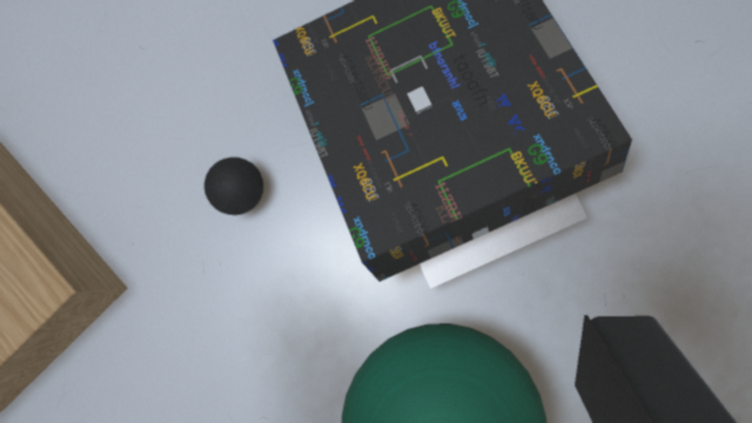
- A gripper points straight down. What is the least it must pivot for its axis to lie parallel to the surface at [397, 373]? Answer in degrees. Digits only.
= 41
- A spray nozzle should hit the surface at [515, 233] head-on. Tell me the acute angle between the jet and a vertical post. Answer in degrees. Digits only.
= 0
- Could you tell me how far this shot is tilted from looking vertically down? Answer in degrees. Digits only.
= 8
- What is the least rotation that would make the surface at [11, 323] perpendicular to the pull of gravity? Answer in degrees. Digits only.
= 0
